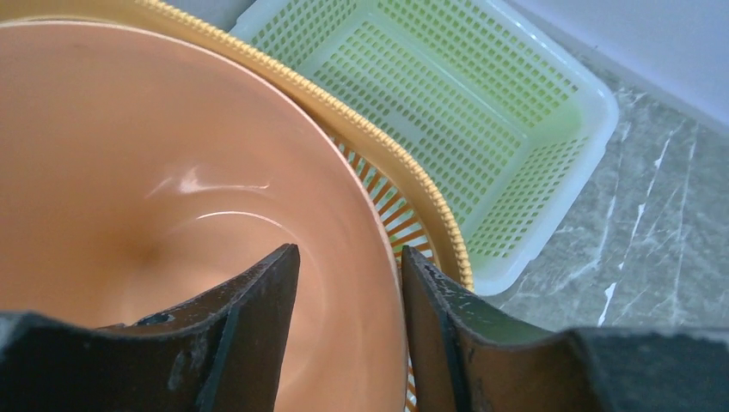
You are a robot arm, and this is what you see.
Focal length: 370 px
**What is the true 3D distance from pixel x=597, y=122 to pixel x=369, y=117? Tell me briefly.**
247mm or so.

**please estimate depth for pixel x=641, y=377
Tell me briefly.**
Estimated at 31mm.

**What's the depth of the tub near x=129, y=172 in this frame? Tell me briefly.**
Somewhere near 187mm.

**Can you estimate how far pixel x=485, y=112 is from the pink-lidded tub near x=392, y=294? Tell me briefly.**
I don't see any pink-lidded tub in this image.

